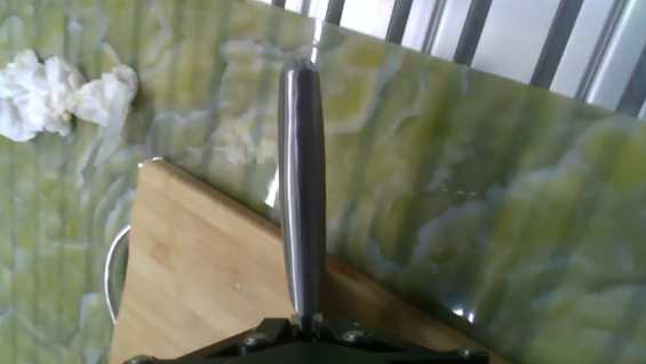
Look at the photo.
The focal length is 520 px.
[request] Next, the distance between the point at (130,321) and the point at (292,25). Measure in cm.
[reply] Roughly 28.9 cm in a straight line.
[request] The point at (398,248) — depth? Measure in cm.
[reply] Looks like 32.6 cm.
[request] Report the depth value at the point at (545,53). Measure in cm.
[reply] Approximately 26.0 cm.
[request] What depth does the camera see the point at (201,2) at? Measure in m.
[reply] Estimated at 0.352 m.
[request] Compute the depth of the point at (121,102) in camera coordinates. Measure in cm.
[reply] Its depth is about 38.5 cm.
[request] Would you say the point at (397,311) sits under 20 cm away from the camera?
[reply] no
